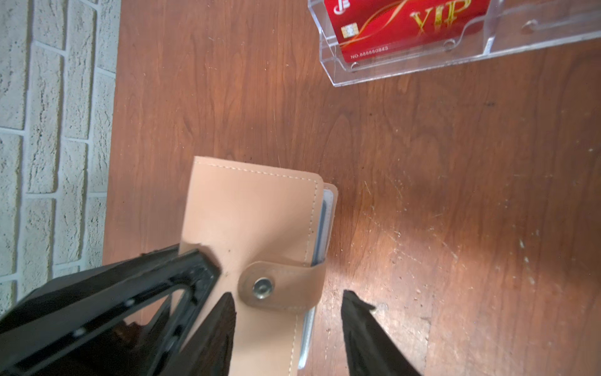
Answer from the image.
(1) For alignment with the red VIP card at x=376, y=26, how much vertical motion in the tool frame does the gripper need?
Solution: 113 mm up
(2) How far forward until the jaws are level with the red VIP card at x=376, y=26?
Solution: about 108 mm
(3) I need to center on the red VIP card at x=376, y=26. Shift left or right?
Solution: right
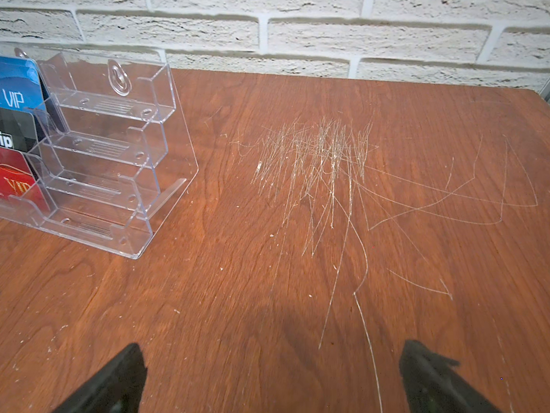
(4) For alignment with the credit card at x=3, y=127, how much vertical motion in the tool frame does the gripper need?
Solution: 50 mm up
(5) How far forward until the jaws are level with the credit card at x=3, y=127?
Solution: about 148 mm
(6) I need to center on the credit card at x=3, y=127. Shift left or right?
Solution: left
